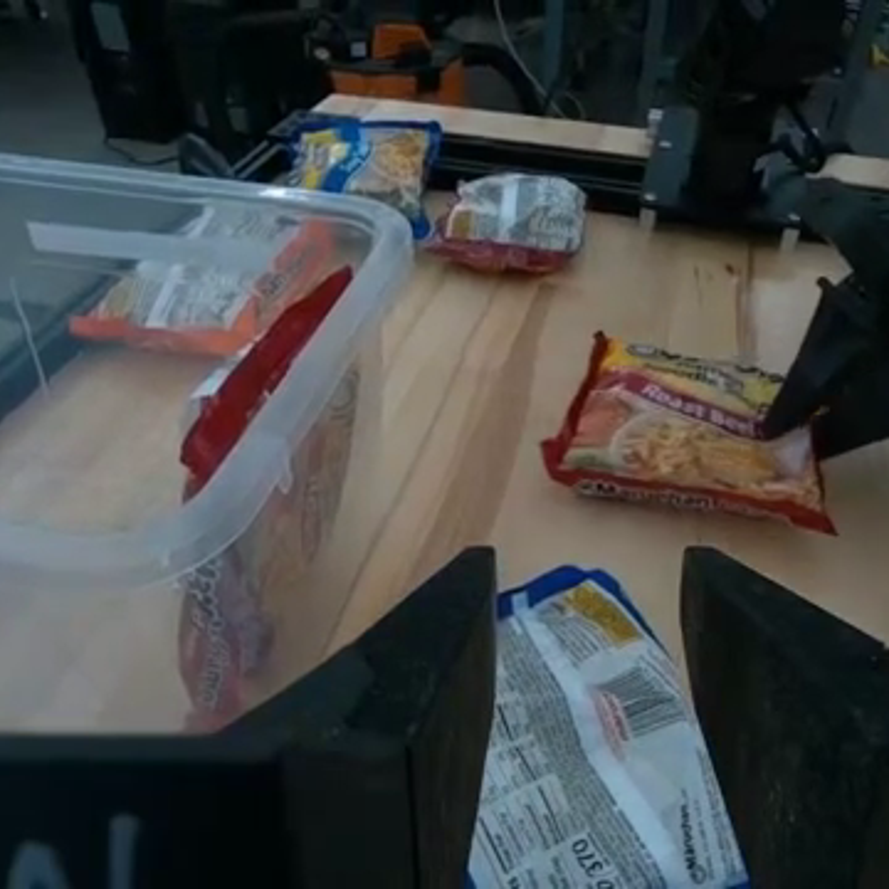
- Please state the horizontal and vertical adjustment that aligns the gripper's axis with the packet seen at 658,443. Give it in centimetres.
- Shift 5.0 cm to the right and 7.1 cm down.
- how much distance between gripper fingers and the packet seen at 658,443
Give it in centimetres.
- The gap is 27.9 cm.
